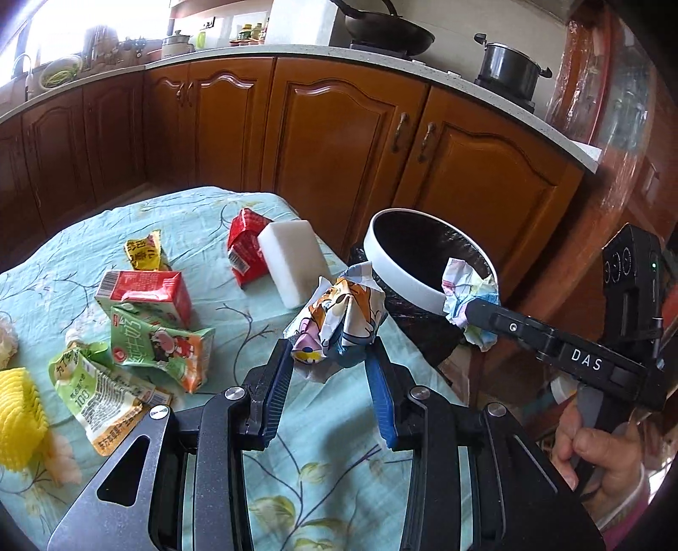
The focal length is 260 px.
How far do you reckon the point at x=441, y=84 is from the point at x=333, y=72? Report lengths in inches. Looks like 11.3 inches.
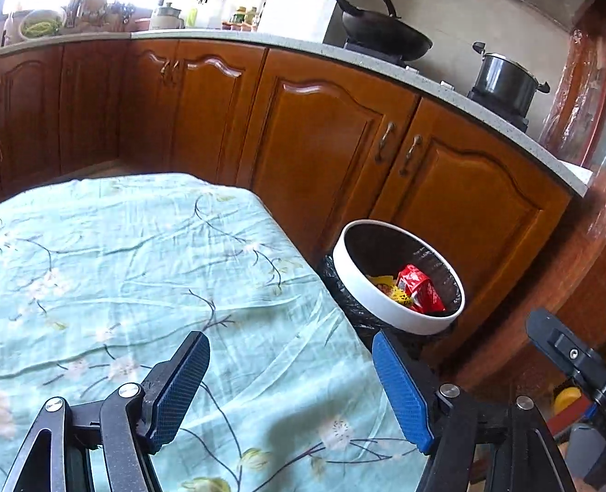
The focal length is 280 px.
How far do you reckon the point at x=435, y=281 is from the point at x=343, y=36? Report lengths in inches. Looks like 39.9 inches.
